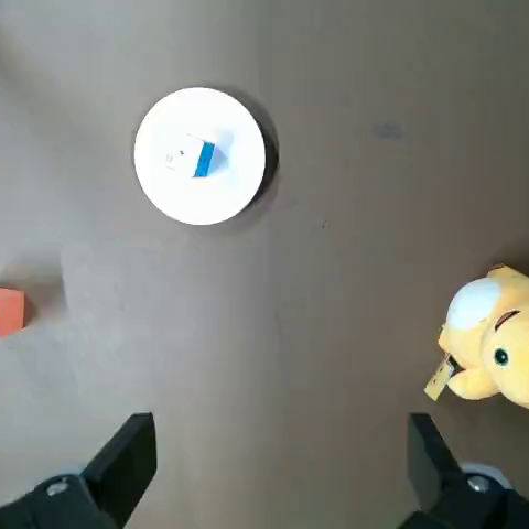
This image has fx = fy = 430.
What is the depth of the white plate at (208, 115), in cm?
58.1
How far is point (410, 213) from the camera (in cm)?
59.5
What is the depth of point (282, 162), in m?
0.60
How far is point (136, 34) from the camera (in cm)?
58.5
